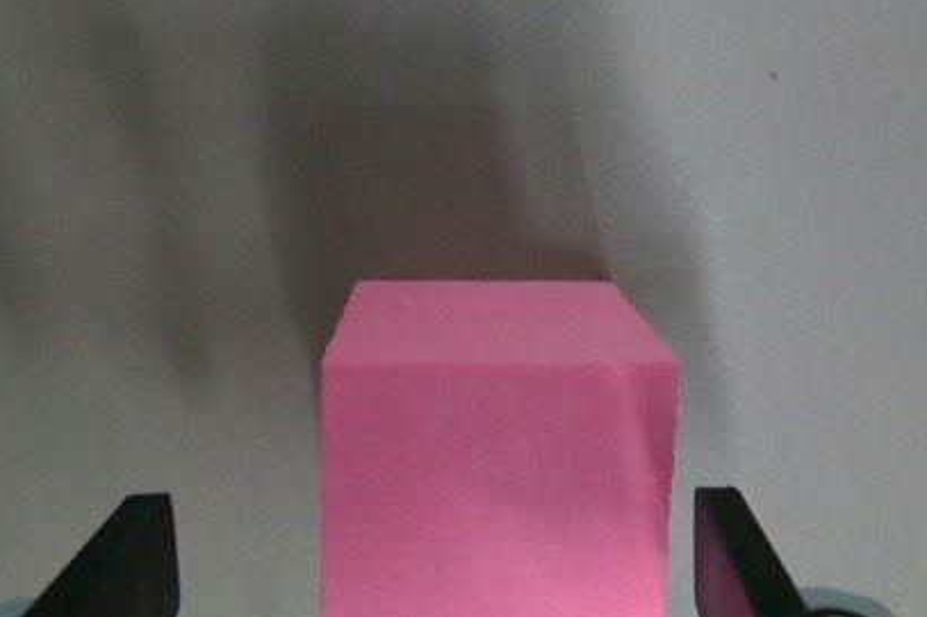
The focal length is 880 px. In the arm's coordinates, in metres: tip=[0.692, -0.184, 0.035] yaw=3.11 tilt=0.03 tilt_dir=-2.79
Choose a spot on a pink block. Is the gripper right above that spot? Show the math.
Pink block: pixel (502, 415)
Going straight down, the gripper lands at: (436, 502)
Offset right in the image: about 0.011 m
Offset up in the image: about 0.025 m
Image right, in the arm's axes = (cos(yaw), sin(yaw)) = (cos(3.11), sin(3.11)) = (-1.000, 0.032)
Image up, in the arm's axes = (-sin(yaw), cos(yaw)) = (-0.032, -1.000)
Move = offset right * image right + offset up * image up = 0.011 * (-1.000, 0.032) + 0.025 * (-0.032, -1.000) = (-0.012, -0.025) m
Goal = tip + move = (0.692, -0.184) + (-0.012, -0.025) = (0.680, -0.209) m
Length of the move = sqrt((-0.012)^2 + (-0.025)^2) = 0.028 m
Lined up (within 0.02 m)? 0.028 >= 0.02, so no
